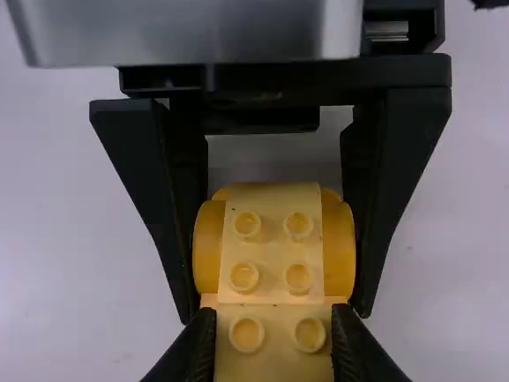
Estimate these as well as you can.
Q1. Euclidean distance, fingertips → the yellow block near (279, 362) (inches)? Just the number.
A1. 0.4

